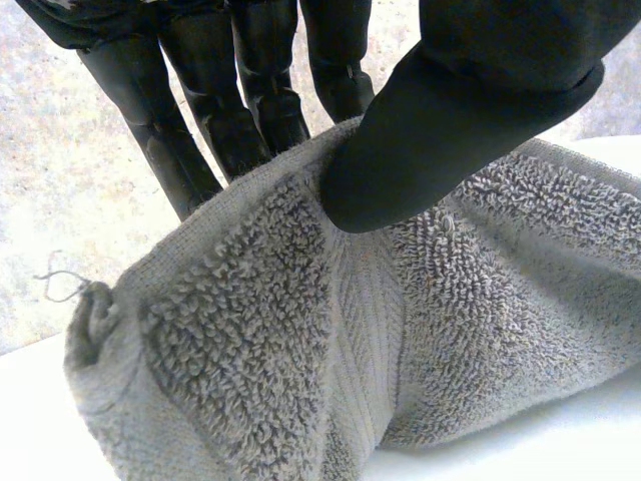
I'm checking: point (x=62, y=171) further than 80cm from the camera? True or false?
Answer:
False
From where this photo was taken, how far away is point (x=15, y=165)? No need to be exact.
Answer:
50cm
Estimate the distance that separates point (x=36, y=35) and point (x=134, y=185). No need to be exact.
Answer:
21cm
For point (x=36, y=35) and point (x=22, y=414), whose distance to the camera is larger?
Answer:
Point (x=36, y=35)
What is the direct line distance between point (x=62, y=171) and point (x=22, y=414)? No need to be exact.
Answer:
30cm
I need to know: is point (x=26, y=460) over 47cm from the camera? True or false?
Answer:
False
